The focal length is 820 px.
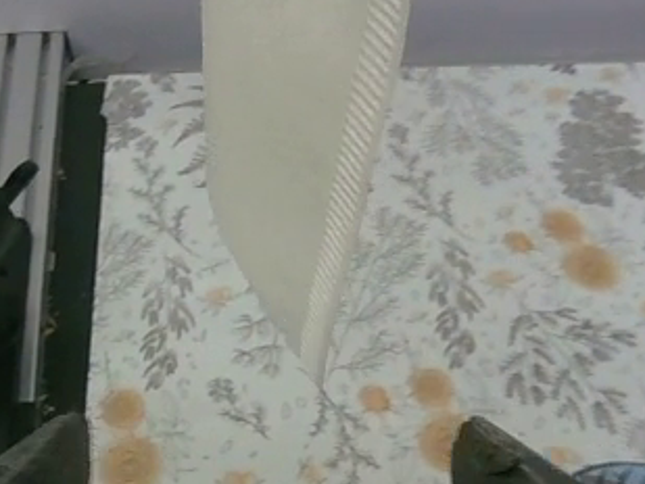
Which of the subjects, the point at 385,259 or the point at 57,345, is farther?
the point at 385,259

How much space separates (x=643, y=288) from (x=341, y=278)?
509 mm

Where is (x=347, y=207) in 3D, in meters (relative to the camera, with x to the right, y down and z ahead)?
(0.004, -0.005, 0.130)

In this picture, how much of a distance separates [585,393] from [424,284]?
131 millimetres

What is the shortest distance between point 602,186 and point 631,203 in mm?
25

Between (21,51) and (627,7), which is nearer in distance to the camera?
(21,51)

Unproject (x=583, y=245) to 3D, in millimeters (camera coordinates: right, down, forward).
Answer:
(192, 4, 618)

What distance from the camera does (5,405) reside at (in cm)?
50.0

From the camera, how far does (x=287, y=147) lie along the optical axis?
142 mm

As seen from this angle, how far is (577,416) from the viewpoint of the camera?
0.531m

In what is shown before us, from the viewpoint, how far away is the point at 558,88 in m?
0.720

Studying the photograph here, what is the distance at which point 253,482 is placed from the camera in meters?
0.489

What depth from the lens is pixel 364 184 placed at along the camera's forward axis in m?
0.126

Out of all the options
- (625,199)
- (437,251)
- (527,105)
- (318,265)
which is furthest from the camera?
(527,105)

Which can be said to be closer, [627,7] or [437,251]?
[437,251]

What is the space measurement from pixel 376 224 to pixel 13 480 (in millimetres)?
522

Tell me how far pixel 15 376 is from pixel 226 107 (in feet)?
1.364

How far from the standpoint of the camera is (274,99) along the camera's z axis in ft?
0.464

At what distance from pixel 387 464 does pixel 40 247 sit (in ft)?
0.956

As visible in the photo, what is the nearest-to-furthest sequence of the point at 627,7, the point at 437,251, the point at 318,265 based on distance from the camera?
the point at 318,265, the point at 437,251, the point at 627,7

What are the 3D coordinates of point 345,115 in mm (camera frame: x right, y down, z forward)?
(3, -18, 124)

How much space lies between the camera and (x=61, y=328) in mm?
555

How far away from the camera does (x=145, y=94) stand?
689 millimetres
